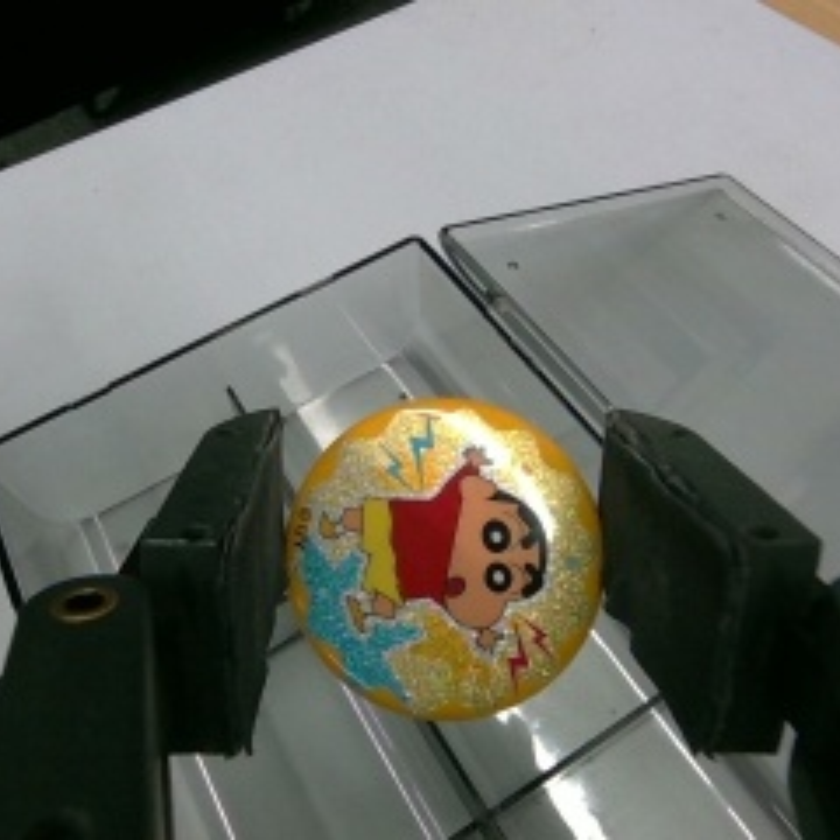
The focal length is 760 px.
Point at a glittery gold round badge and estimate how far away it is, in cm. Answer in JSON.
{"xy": [442, 540], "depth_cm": 8.5}
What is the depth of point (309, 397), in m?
0.22
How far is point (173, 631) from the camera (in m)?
0.07
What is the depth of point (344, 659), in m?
0.09
